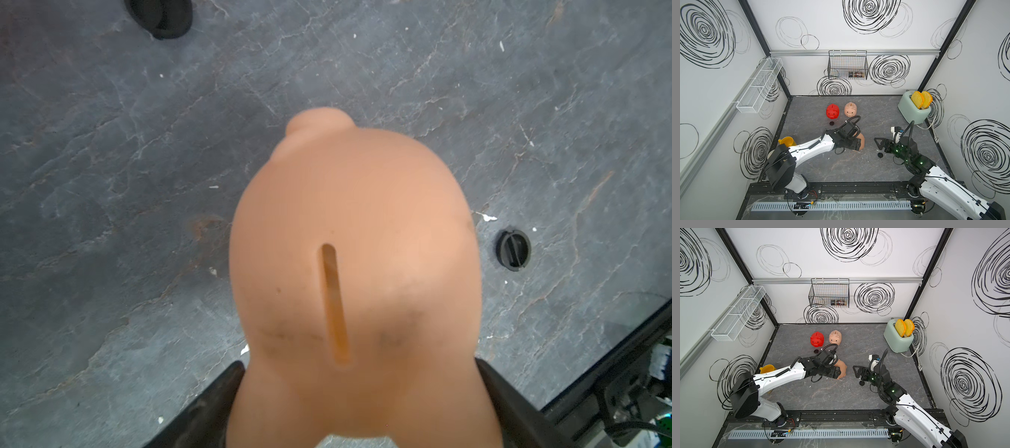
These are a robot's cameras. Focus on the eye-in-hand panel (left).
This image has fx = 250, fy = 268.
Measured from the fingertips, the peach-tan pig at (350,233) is 0.06 metres away.
